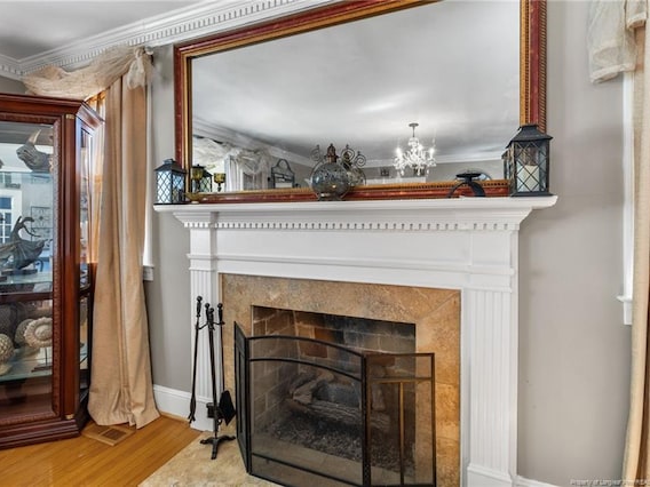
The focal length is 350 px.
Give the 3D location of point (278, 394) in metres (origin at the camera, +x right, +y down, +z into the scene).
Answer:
(-0.26, 0.87, 2.00)

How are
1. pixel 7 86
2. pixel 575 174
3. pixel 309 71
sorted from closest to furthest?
pixel 575 174 < pixel 309 71 < pixel 7 86

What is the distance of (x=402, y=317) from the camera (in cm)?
167

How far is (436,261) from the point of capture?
156 cm

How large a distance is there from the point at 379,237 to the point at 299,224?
1.42 feet

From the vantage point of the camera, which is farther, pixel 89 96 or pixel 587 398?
pixel 89 96

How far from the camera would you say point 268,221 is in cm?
190

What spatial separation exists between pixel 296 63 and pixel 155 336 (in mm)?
1882

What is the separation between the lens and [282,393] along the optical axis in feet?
6.60

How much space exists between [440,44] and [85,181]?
2190mm

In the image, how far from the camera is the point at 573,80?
1.41 metres

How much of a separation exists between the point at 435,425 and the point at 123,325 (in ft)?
6.26

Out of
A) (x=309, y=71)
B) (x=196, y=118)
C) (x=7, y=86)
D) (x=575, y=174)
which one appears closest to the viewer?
(x=575, y=174)

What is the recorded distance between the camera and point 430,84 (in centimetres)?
154

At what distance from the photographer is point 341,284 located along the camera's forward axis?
1797 millimetres

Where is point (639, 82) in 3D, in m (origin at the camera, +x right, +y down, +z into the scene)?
(1.15, -0.59, 1.28)

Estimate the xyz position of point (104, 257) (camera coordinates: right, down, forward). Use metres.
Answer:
(-1.37, 0.09, 2.19)

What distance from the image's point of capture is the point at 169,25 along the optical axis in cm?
208

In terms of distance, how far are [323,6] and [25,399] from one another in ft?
9.20

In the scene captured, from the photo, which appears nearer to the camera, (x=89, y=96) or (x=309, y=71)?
(x=309, y=71)

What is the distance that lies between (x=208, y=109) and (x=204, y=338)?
1356mm

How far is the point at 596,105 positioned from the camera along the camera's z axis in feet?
4.52
